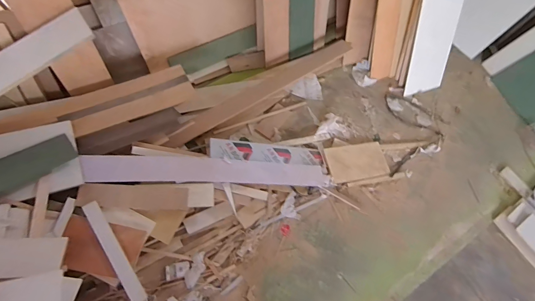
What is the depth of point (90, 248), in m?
1.14
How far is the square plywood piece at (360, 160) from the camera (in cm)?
172.8
